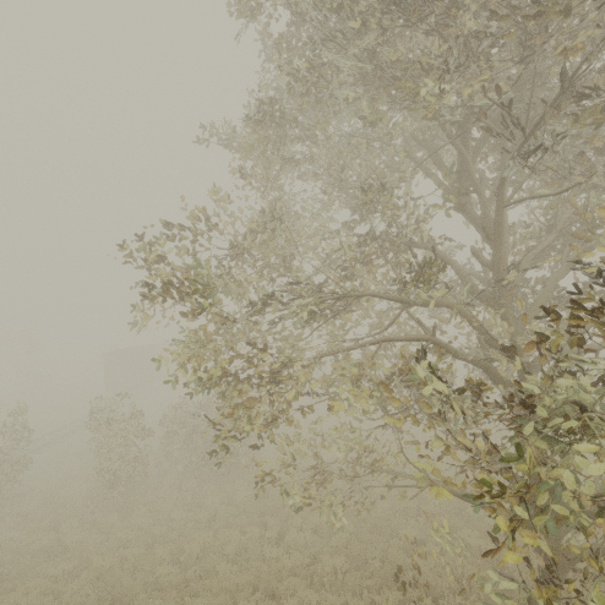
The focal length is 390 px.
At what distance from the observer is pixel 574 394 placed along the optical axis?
13.4 ft

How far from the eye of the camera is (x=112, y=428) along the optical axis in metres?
15.3

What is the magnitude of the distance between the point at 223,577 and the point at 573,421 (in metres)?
10.1

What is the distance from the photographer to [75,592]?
10411mm

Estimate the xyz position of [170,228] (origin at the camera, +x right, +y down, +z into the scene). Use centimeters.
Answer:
(-219, -124, 637)

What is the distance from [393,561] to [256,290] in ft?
27.9

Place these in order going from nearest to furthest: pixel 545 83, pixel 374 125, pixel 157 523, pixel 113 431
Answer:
pixel 374 125
pixel 545 83
pixel 157 523
pixel 113 431

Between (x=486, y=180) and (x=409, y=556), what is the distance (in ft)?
33.3

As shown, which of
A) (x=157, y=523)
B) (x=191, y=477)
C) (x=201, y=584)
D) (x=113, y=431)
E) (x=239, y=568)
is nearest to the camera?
(x=201, y=584)

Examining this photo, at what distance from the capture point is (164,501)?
14619mm

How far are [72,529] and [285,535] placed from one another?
7468 millimetres

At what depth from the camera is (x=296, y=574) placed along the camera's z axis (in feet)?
35.5

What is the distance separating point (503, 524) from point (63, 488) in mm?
21043

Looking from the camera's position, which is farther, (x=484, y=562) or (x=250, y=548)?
(x=250, y=548)

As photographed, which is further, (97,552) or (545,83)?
(97,552)

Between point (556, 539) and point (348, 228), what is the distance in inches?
261

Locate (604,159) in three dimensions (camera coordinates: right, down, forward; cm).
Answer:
(594, -283, 779)

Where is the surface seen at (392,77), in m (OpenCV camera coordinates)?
(1.32, -3.35, 5.71)

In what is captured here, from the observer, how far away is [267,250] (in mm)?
7219

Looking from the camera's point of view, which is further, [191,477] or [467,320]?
[191,477]

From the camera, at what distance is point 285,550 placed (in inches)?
459

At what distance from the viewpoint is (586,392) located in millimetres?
4159
